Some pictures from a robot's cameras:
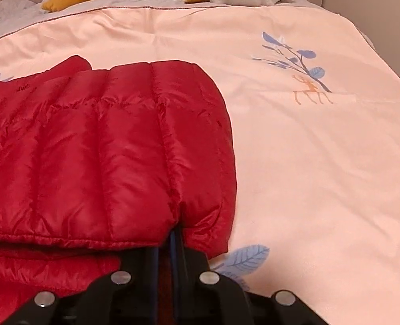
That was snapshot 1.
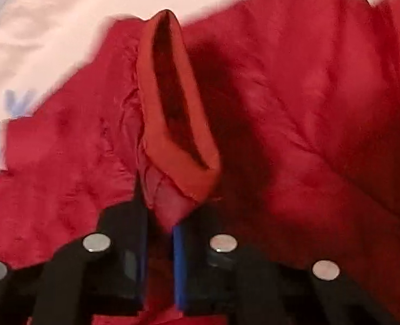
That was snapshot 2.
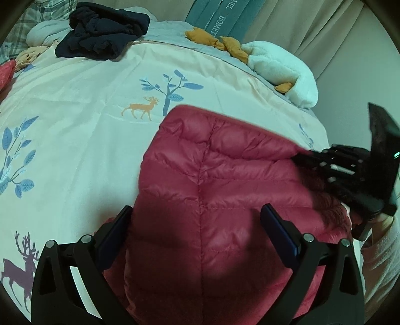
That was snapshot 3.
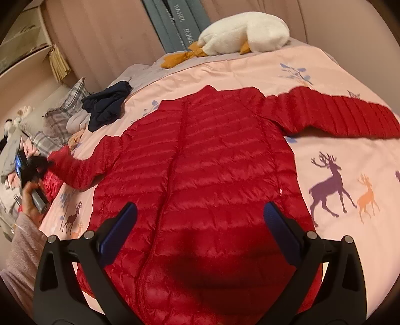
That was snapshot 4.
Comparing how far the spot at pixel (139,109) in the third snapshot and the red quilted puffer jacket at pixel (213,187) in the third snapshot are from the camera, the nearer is the red quilted puffer jacket at pixel (213,187) in the third snapshot.
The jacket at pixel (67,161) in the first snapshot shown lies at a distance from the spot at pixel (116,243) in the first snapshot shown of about 1.8 in.
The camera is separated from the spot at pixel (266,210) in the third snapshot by 4.1 in.
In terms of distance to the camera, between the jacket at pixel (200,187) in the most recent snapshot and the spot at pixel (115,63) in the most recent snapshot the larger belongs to the spot at pixel (115,63) in the most recent snapshot.
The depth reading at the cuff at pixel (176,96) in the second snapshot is 4.4 in.
